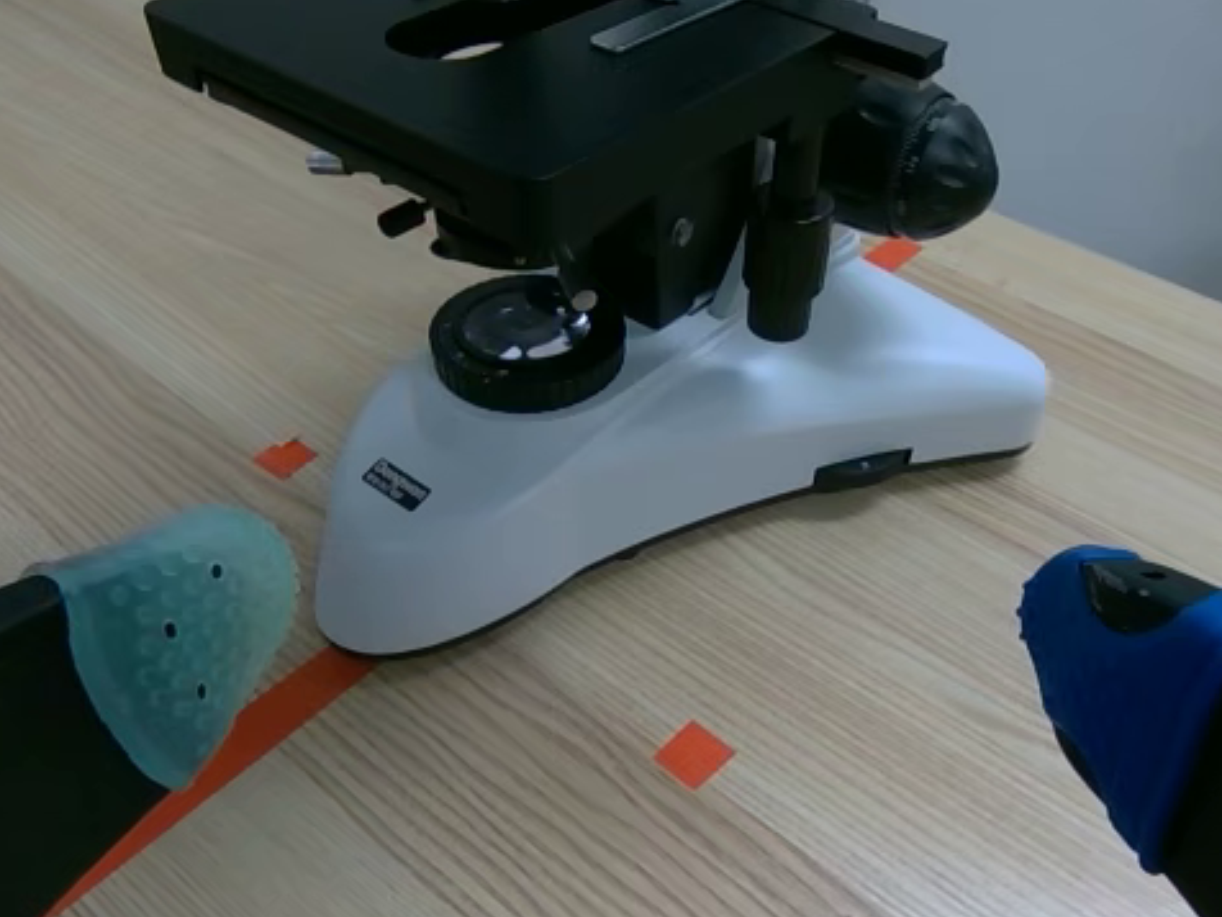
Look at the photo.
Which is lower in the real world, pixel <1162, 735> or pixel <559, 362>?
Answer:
Pixel <559, 362>.
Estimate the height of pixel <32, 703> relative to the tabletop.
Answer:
Approximately 21.3 centimeters.
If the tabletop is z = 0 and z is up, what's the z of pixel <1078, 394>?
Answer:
Approximately 0.0 centimeters.
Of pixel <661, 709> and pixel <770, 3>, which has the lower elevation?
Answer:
Pixel <661, 709>.
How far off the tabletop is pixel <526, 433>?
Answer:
Approximately 7.1 centimeters.
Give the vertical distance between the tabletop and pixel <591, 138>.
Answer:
Approximately 18.6 centimeters.
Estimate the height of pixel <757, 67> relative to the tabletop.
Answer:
Approximately 18.7 centimeters.
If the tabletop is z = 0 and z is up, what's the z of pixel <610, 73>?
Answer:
Approximately 18.7 centimeters.
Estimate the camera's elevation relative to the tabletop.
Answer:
Approximately 28.7 centimeters.
